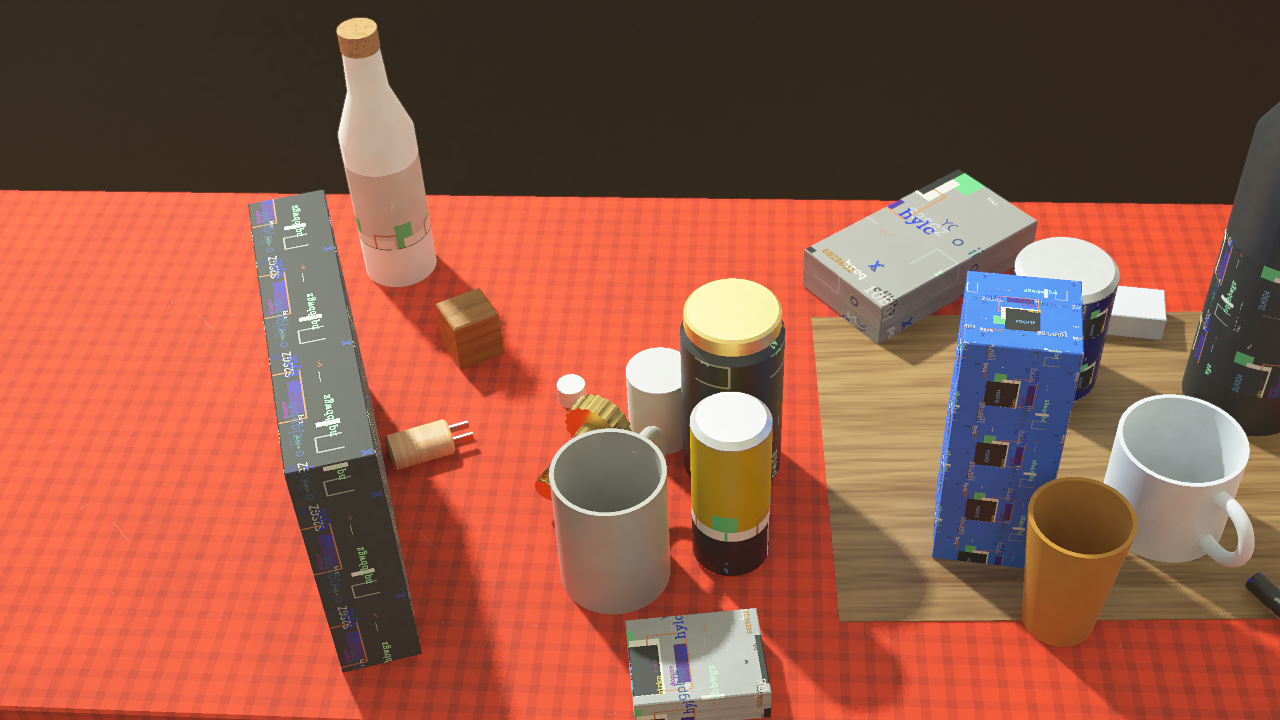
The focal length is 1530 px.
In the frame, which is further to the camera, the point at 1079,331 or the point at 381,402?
the point at 381,402

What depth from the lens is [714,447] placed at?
96.0cm

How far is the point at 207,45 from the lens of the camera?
63.53 inches

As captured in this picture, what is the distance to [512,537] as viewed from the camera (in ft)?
3.550

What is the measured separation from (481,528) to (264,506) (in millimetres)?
163

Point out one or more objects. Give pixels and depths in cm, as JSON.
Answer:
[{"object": "box", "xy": [698, 667], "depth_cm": 96.3}]

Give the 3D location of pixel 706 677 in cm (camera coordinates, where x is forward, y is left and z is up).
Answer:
(95.7, -4.2, -19.9)

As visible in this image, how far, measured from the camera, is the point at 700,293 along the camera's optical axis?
1032 mm

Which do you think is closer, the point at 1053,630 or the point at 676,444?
the point at 1053,630

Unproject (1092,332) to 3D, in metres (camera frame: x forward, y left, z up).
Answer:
(1.102, -0.327, 0.020)

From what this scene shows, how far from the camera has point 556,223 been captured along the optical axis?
1.339 metres

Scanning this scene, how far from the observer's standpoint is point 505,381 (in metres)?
1.197

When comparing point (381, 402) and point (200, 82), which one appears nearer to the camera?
point (381, 402)

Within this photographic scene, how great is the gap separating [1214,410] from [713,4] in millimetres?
710

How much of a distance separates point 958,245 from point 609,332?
291 mm

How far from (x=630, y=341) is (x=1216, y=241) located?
19.89 inches

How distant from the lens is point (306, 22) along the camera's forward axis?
5.203 ft

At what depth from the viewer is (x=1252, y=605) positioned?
1.014 metres
